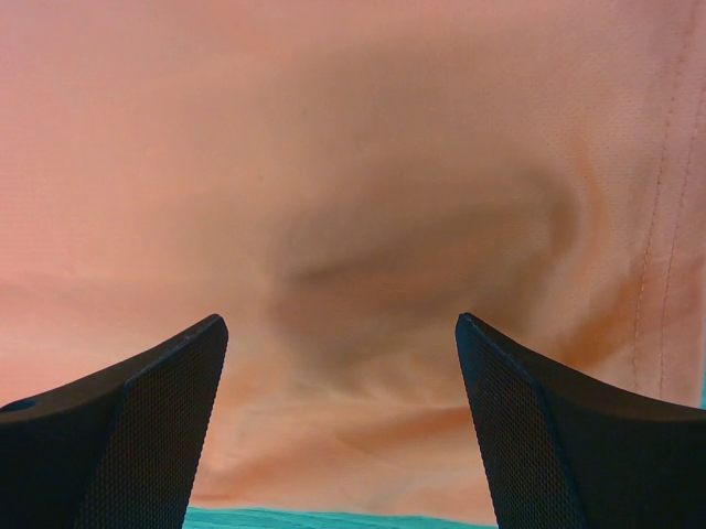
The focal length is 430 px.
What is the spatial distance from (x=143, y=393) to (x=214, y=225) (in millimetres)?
88

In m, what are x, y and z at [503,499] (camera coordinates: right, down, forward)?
(0.036, 0.058, 0.106)

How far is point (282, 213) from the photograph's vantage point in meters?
0.160

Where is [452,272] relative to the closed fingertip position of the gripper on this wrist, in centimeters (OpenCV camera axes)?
(4.0, -1.8, 0.3)

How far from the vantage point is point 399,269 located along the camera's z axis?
6.19 inches

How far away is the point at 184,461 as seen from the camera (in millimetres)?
115

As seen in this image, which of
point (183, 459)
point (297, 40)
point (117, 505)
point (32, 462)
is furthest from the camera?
point (297, 40)

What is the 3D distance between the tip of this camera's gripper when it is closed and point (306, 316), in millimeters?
30

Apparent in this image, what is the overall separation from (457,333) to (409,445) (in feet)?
0.210

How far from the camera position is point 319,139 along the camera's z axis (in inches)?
5.72

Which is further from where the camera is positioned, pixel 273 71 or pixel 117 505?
pixel 273 71

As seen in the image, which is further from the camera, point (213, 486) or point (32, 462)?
point (213, 486)

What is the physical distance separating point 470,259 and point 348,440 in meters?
0.103

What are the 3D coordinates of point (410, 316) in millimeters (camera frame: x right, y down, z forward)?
(21, 19, 164)

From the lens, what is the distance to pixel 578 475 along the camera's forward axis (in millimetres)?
69

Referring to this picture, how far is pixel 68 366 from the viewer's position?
0.222m

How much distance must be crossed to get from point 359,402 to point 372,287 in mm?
57

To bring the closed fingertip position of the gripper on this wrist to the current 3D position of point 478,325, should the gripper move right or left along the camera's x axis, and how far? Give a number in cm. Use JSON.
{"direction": "right", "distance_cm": 4.3}

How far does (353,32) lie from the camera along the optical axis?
130mm

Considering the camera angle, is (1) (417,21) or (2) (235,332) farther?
(2) (235,332)

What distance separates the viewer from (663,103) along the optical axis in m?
0.118

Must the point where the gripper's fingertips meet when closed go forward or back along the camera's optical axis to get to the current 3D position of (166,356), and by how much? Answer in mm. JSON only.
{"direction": "back", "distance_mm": 44}

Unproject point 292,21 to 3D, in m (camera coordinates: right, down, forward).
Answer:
(-0.020, -0.076, 0.133)

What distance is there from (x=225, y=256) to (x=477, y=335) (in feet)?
0.335

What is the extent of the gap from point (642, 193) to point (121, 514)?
156 mm

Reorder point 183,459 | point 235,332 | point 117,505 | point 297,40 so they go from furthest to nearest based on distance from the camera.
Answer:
point 235,332 → point 297,40 → point 183,459 → point 117,505

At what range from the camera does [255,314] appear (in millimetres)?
181
